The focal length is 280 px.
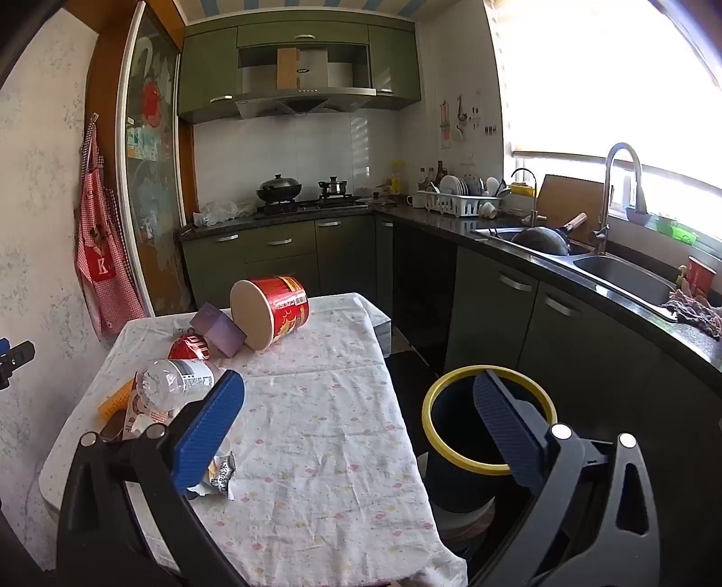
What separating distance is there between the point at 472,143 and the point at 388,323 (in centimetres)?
138.0

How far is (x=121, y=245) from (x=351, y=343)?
3.580ft

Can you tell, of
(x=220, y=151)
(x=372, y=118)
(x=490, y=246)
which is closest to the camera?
(x=490, y=246)

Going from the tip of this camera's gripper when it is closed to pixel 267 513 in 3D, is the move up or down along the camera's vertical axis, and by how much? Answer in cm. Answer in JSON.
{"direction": "down", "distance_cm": 18.8}

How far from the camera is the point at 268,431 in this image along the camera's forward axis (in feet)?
1.044

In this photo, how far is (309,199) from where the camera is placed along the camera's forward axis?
2.080m

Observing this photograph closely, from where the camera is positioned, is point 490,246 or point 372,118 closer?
point 490,246

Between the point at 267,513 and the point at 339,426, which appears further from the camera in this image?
the point at 339,426

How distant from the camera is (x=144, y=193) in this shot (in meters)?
1.006

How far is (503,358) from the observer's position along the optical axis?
823 mm

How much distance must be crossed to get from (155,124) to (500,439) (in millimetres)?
1787

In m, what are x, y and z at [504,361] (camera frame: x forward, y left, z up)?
(0.817, -0.490, -0.220)

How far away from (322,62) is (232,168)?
1053mm

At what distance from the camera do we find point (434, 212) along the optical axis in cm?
148.5

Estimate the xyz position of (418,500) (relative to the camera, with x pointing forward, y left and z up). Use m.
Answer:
(0.224, -0.062, -0.211)

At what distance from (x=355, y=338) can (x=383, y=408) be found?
180 millimetres

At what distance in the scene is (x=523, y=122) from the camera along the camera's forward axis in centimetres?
107.5

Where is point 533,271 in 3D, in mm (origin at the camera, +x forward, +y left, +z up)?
(646, -478, 66)

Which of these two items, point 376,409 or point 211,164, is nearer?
point 376,409

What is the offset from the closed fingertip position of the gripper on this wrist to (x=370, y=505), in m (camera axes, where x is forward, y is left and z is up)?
(0.095, -0.012, -0.177)

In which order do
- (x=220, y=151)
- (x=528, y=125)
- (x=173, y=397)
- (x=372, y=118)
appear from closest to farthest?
1. (x=173, y=397)
2. (x=528, y=125)
3. (x=220, y=151)
4. (x=372, y=118)

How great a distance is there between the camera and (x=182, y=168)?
1484 millimetres

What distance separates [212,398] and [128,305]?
1249 mm

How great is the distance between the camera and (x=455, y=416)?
0.489 meters

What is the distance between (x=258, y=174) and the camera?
6.255ft

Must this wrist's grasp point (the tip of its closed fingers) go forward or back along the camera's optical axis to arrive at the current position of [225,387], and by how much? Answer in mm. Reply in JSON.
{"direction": "back", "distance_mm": 38}

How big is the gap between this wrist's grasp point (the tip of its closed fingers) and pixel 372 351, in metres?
0.352
